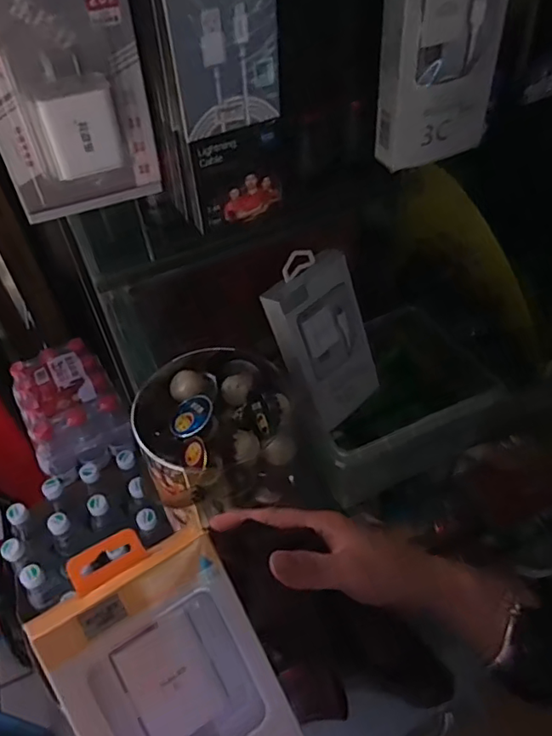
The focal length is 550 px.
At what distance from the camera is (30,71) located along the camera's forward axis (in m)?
0.283

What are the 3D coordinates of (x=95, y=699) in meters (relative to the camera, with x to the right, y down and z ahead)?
(-0.089, 0.162, 0.263)

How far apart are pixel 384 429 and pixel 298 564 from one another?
334 mm

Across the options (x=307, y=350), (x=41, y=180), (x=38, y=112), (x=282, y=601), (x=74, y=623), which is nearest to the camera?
(x=74, y=623)

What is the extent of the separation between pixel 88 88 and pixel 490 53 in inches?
12.75

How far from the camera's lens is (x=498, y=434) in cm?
72.9

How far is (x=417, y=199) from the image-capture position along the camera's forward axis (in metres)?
0.715

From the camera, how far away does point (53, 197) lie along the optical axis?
1.128 ft

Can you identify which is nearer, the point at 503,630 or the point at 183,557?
the point at 183,557

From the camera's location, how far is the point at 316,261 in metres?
0.542

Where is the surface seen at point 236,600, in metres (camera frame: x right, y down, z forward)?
(-0.023, 0.128, 0.300)

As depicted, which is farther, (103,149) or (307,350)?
(307,350)

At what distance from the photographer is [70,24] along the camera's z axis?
286 millimetres

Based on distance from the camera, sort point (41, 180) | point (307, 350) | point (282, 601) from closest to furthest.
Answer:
point (41, 180) < point (282, 601) < point (307, 350)

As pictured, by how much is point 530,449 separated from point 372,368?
13.04 inches

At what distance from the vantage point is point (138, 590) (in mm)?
279

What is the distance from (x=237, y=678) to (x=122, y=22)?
361 millimetres

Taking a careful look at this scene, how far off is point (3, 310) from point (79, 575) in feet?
5.863

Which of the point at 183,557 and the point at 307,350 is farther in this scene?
the point at 307,350

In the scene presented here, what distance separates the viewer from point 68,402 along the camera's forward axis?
1.002 metres

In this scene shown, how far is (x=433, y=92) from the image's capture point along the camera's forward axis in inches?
17.55

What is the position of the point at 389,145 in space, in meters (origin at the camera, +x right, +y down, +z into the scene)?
(0.095, -0.189, 0.476)

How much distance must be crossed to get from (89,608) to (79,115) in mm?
257
